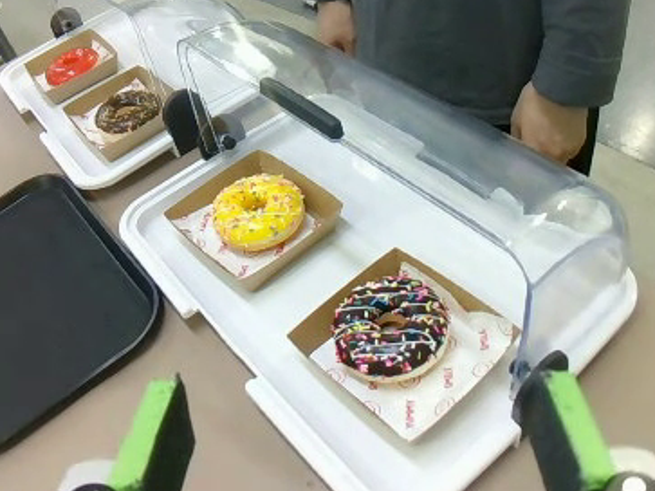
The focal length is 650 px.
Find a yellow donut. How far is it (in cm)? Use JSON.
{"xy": [257, 210], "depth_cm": 64.1}
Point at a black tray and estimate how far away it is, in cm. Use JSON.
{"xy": [24, 302], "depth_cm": 64.0}
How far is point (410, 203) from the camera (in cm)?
64.9
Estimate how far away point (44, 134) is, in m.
0.825
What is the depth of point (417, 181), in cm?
39.9
